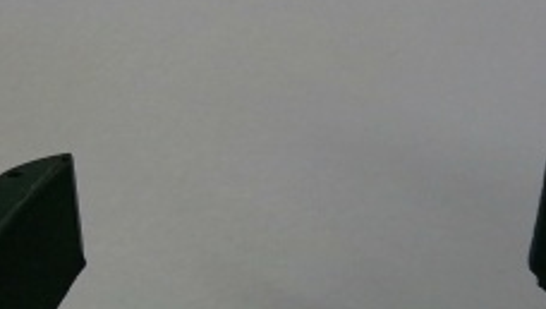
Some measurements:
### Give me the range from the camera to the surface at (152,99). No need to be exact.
About 21 centimetres

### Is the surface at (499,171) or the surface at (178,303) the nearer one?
The surface at (178,303)

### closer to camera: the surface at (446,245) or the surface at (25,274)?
The surface at (25,274)

